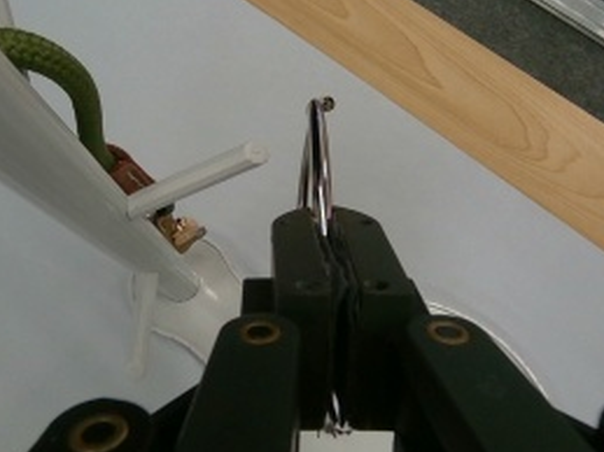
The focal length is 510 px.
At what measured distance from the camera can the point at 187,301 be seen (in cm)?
27.4

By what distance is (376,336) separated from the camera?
80mm

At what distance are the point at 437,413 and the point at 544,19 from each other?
48.34 inches

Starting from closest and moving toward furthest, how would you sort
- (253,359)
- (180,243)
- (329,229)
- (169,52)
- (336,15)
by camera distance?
(253,359) → (329,229) → (180,243) → (169,52) → (336,15)

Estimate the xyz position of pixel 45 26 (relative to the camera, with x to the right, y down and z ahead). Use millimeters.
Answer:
(-176, -137, 336)

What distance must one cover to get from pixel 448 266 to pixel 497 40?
0.94m

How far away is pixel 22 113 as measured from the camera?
3.69 inches

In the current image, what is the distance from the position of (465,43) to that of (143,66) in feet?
0.73

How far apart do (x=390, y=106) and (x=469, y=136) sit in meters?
0.06

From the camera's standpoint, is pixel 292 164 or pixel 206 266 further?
pixel 292 164

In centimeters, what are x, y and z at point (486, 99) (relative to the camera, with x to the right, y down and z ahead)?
(12.4, -8.6, 34.6)

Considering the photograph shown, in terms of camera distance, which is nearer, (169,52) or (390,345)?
(390,345)

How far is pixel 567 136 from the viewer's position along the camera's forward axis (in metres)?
0.34

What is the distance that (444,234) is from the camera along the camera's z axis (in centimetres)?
29.8

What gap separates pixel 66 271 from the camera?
0.950 feet

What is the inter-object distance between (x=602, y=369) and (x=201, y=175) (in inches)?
9.87

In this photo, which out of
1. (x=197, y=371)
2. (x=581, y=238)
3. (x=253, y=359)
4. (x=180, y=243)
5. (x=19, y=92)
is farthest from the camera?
(x=581, y=238)

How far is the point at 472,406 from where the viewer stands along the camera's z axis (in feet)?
0.19

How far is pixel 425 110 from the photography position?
1.128 feet

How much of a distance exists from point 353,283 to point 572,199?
0.958 feet

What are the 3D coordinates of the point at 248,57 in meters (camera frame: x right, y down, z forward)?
(-0.035, -0.111, 0.331)

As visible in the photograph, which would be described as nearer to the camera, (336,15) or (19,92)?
(19,92)

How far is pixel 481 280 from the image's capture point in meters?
0.29
